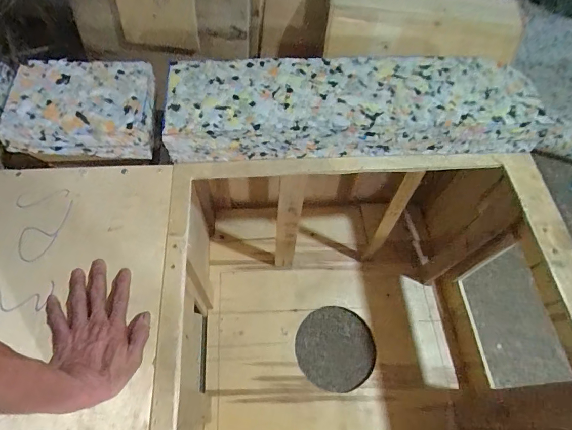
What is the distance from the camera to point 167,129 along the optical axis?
0.566 m

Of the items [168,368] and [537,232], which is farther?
[537,232]

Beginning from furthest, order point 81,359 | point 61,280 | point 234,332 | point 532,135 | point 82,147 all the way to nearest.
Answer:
1. point 234,332
2. point 532,135
3. point 82,147
4. point 61,280
5. point 81,359

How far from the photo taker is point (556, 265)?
575 millimetres

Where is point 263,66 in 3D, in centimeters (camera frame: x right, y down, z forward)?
(-4.0, -26.4, 64.2)

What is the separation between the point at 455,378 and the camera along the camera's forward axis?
923mm

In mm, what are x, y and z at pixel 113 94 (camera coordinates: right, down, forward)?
(-283, -197, 594)

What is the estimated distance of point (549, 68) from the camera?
1386 millimetres

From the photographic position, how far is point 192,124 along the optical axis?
0.573 metres

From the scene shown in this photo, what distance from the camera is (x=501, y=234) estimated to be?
28.53 inches

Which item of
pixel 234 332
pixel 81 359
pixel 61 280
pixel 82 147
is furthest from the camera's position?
pixel 234 332

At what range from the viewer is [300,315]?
96.8cm

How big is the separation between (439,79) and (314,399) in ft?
2.462

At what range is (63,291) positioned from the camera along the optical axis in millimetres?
508

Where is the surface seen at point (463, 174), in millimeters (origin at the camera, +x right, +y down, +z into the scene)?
(461, -105, 940)

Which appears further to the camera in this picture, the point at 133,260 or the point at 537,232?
the point at 537,232

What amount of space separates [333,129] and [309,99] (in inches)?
2.75

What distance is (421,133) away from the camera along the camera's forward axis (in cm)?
61.8

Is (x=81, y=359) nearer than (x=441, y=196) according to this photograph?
Yes

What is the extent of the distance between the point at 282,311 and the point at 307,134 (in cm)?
54.0

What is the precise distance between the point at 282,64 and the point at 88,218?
1.357 ft

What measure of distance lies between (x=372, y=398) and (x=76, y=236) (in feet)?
2.445

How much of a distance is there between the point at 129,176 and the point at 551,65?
5.289 ft
